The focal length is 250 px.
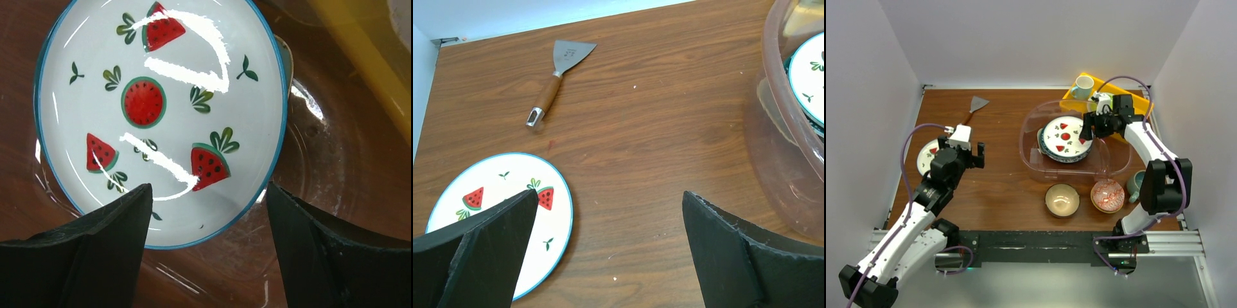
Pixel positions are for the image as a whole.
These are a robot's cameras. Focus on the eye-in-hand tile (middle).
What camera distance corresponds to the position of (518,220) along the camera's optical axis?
121mm

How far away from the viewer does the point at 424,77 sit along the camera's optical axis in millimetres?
497

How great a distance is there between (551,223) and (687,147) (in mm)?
226

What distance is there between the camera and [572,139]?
1.338 feet

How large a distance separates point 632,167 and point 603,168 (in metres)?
0.04

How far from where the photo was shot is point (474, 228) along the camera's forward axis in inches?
3.42

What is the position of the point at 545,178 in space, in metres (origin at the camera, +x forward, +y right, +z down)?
(0.367, -0.113, 0.032)

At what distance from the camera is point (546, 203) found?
0.35 m

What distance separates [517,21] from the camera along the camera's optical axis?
0.54 meters

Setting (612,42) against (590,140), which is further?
(612,42)

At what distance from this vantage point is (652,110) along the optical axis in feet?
1.38

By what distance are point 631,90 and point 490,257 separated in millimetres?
385

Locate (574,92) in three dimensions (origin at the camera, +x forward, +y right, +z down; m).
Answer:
(0.450, -0.087, -0.114)

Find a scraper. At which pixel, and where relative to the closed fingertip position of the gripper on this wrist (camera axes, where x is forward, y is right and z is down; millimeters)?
(557, 71), offset (313, -112, -181)

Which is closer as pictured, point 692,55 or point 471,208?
point 471,208

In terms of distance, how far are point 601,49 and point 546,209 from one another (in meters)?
0.33

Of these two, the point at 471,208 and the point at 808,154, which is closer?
the point at 808,154

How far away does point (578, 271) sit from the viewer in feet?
1.06
